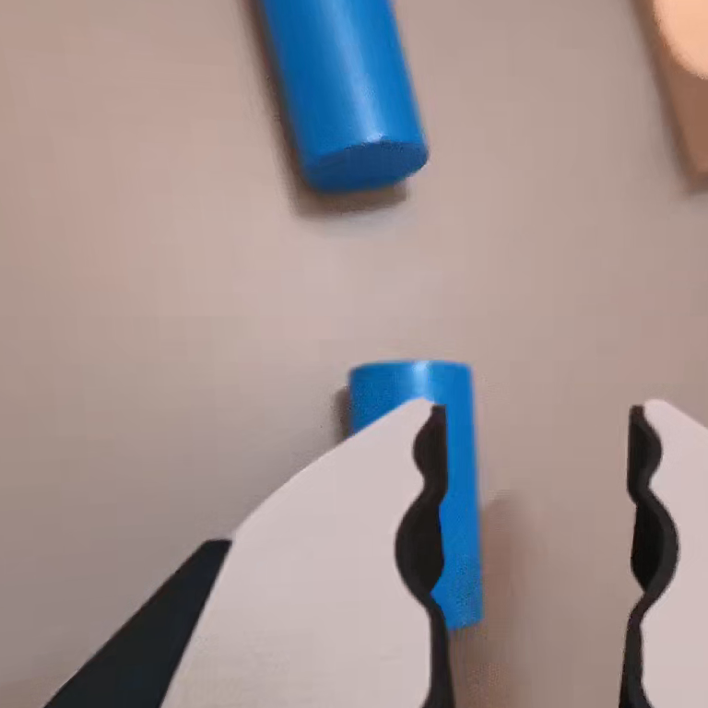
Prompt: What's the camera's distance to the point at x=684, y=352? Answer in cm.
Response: 20.9 cm

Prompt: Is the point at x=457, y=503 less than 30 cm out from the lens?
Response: yes

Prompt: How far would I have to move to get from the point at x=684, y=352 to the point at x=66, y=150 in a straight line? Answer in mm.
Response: 166 mm

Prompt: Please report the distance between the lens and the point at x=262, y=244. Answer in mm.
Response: 198 mm

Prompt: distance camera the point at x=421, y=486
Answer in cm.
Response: 10.2 cm

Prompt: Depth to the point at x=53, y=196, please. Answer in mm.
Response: 193 mm

